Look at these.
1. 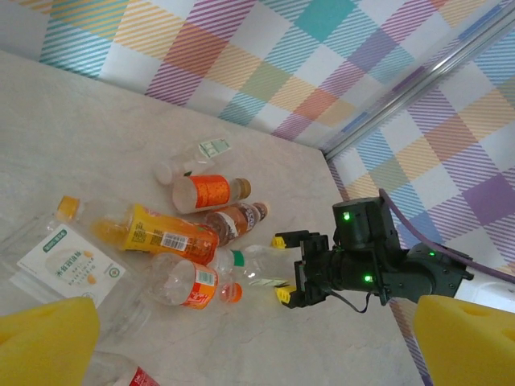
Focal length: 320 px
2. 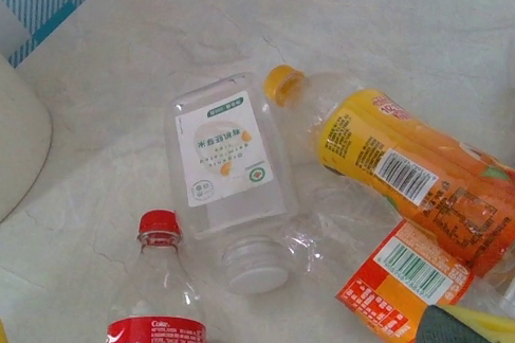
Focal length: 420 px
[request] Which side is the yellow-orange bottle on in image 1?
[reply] Left
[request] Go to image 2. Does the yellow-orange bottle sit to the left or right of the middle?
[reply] Right
